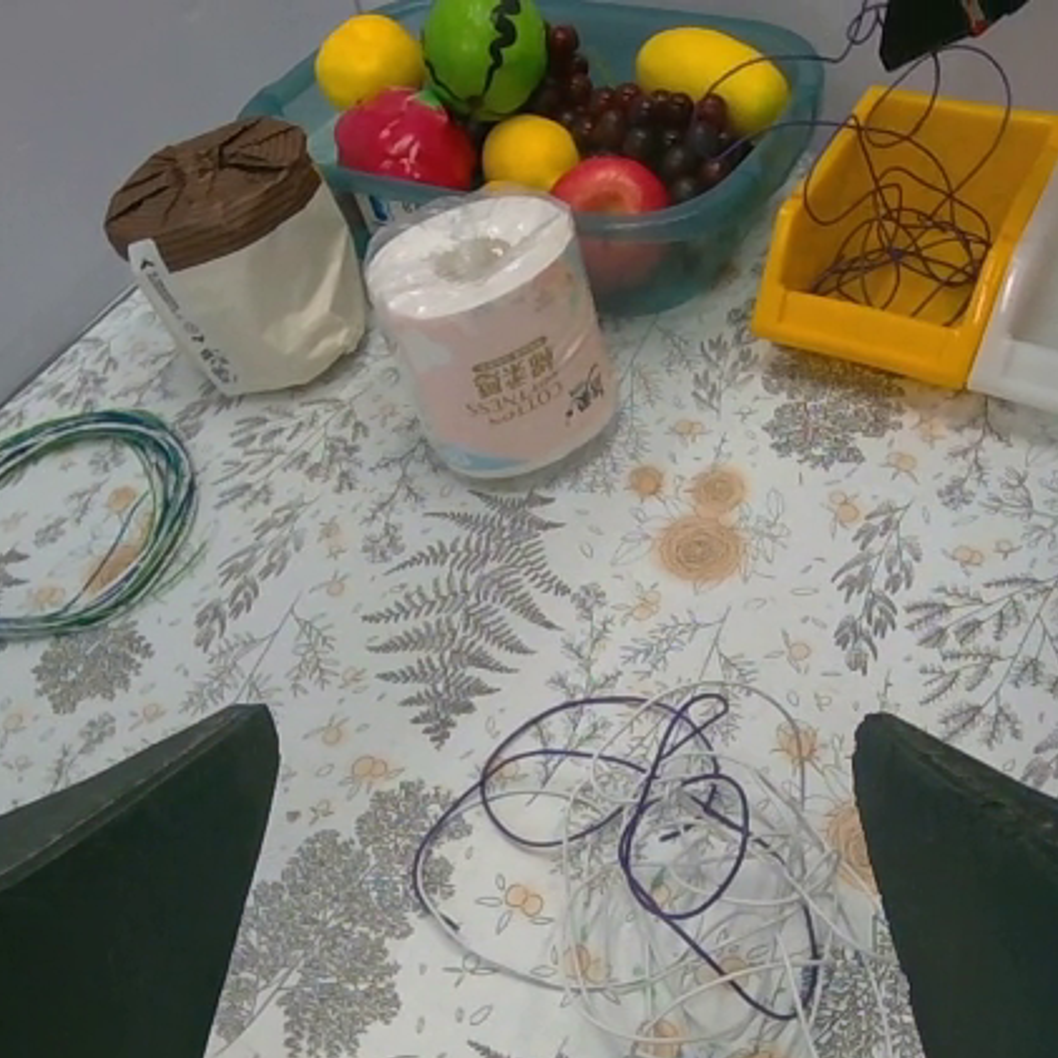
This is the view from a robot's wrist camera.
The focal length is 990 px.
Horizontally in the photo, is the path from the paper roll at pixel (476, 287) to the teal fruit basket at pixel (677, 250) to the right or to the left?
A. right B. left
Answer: A
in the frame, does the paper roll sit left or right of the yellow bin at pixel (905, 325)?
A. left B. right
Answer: A
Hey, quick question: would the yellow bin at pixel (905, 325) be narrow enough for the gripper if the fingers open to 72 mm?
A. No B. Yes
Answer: A
